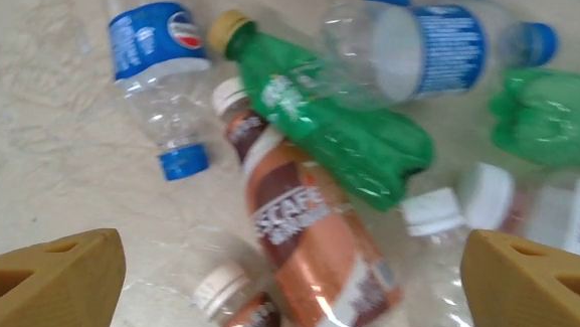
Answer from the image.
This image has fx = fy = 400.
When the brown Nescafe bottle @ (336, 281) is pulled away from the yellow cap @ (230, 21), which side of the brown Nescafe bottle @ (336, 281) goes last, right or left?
left
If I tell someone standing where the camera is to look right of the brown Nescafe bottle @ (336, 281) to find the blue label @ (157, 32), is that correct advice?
no
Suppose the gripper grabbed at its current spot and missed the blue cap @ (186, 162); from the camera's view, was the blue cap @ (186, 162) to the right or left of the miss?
left
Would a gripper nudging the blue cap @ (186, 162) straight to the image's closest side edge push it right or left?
left
